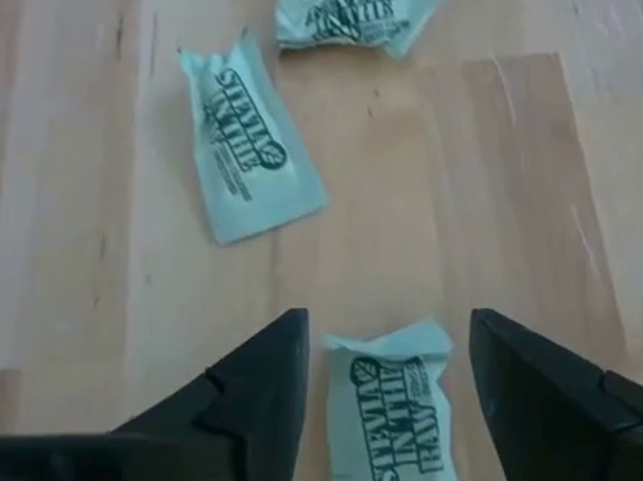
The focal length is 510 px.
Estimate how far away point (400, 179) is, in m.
0.141
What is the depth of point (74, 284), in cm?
14.3
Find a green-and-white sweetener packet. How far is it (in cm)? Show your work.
Location: (372, 16)
Edges: (276, 16), (430, 16)
Apparent size = 430 - 276 = 154 px
Real size ≈ 4.6 cm
Depth = focal length · real size / apparent size = 510 · 4.6 / 154 = 15.2 cm
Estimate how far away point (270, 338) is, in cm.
9.0
